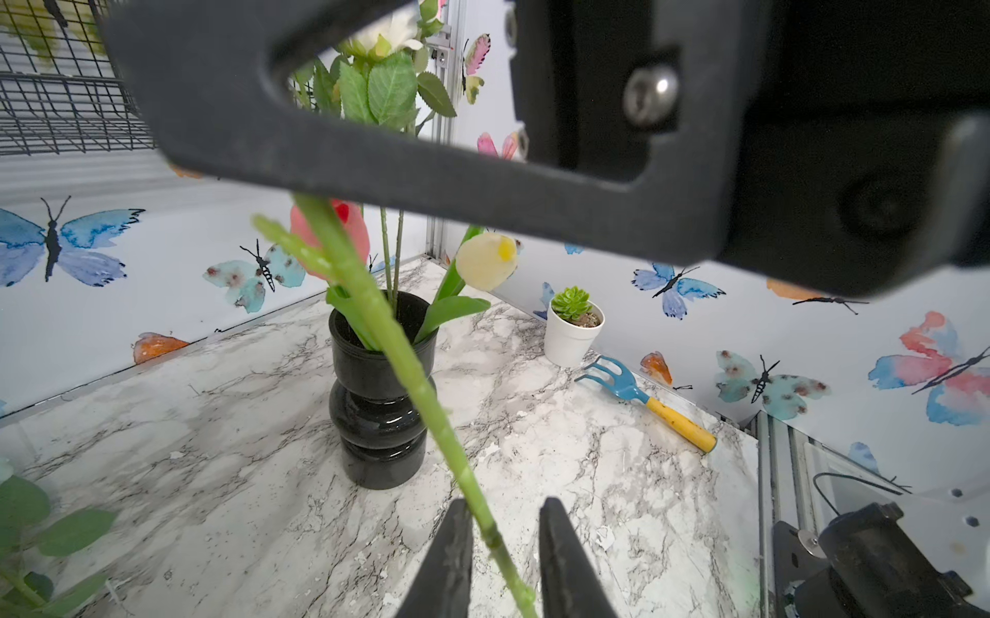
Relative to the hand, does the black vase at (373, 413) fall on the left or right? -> left
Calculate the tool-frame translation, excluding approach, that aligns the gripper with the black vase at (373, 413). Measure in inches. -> left 4.6 in, then down 5.2 in
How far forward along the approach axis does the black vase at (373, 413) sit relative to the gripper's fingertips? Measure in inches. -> about 7.2 in
